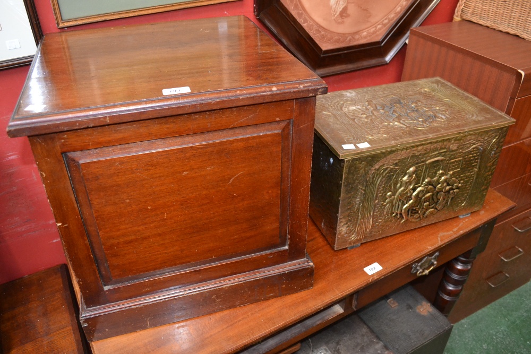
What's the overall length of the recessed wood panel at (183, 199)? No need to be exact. The length of the recessed wood panel at (183, 199) is about 14 inches.
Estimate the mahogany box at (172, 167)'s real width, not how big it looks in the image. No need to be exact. The true width of the mahogany box at (172, 167) is 20 inches.
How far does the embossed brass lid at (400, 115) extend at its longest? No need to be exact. The real-world length of the embossed brass lid at (400, 115) comes to approximately 17 inches.
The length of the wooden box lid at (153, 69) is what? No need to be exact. The estimate for the length of the wooden box lid at (153, 69) is 20 inches.
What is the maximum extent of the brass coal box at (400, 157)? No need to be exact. From one end to the other, the brass coal box at (400, 157) is roughly 18 inches.
